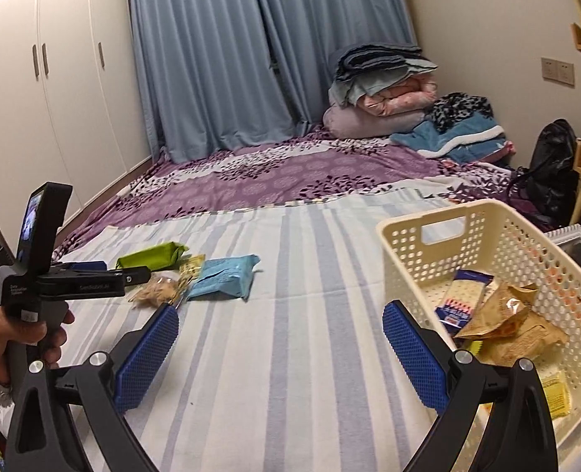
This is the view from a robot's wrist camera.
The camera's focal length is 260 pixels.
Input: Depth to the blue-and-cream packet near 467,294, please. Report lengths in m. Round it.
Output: Approx. 0.24 meters.
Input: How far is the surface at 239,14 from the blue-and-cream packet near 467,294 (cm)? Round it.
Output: Approx. 168 centimeters.
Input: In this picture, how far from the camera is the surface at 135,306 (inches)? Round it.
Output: Approx. 14 inches.
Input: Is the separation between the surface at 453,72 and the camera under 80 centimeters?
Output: Nope.
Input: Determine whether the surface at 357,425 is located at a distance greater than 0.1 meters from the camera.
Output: Yep.
